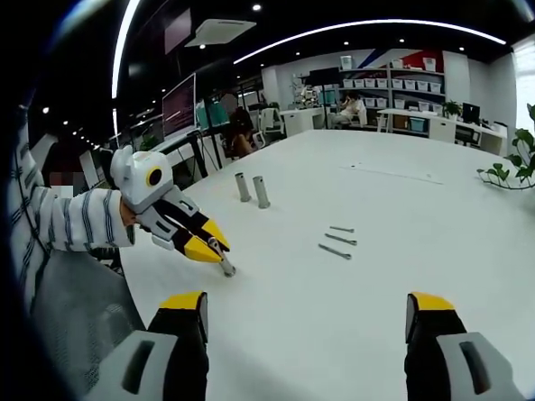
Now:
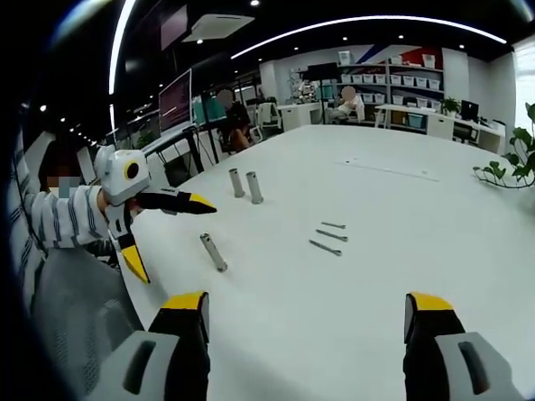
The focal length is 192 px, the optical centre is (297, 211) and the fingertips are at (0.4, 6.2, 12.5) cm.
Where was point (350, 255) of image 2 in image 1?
[358, 259]
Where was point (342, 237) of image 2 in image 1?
[351, 241]
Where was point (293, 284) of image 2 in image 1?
[302, 288]
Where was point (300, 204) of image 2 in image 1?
[307, 208]
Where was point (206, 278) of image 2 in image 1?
[212, 283]
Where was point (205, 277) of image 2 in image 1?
[211, 281]
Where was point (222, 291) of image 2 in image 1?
[228, 295]
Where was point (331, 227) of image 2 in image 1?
[340, 231]
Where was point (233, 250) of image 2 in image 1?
[240, 254]
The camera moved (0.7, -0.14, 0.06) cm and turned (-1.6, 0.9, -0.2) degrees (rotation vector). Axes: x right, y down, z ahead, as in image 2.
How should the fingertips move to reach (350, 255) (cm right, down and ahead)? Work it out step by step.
Match in image 1: (358, 259)
Lens distortion: small
With the camera's turn undone = (358, 259) rotated by (1.6, -0.9, 0.2) degrees = (354, 253)
Shift in x = 354 - 350 = 4 px, too small to triangulate
Depth ≈ 24.7 cm
Right of the camera ≈ 7.1 cm
Down from the camera ≈ 6.0 cm
From the fingertips = (right, down, depth) - fingertips = (7.1, 6.0, 24.7) - (0.4, 6.2, 12.5) = (6.7, -0.2, 12.2) cm
Between the fingers? no
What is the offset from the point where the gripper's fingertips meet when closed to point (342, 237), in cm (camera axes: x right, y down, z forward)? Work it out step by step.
Match in image 1: (351, 241)
Lens distortion: small
With the camera's turn undone = (351, 241) rotated by (1.6, -0.9, 0.2) degrees = (347, 236)
Shift in x = 347 - 342 = 5 px, too small to triangulate
Depth ≈ 27.5 cm
Right of the camera ≈ 6.5 cm
Down from the camera ≈ 3.9 cm
From the fingertips = (right, down, depth) - fingertips = (6.5, 3.9, 27.5) - (0.4, 6.2, 12.5) = (6.1, -2.3, 15.0) cm
Between the fingers? no
